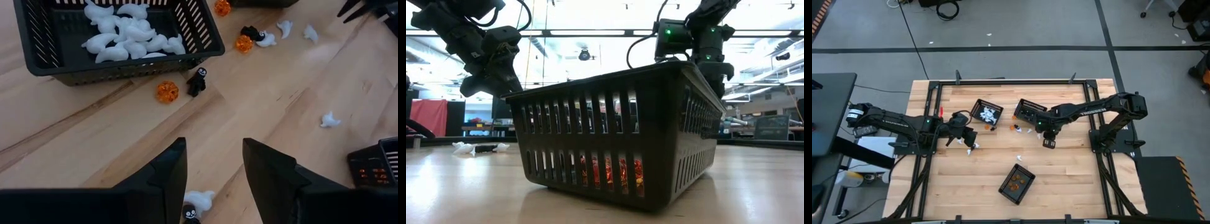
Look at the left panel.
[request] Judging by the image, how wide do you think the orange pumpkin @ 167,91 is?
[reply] 2.3 cm
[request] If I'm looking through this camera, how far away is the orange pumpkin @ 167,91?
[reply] 21.1 cm
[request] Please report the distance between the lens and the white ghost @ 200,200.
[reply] 18.7 cm
